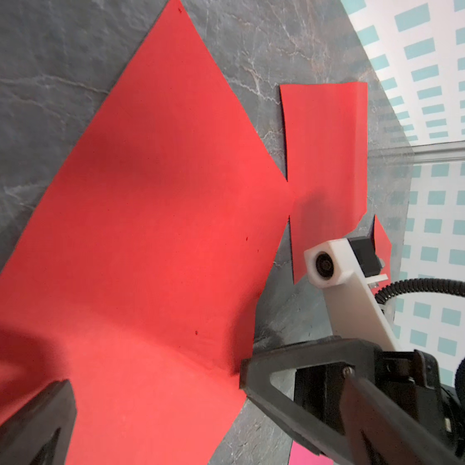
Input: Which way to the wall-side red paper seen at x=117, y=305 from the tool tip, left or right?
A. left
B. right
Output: A
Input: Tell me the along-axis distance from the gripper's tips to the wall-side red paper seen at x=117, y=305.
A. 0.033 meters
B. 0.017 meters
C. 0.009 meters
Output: A
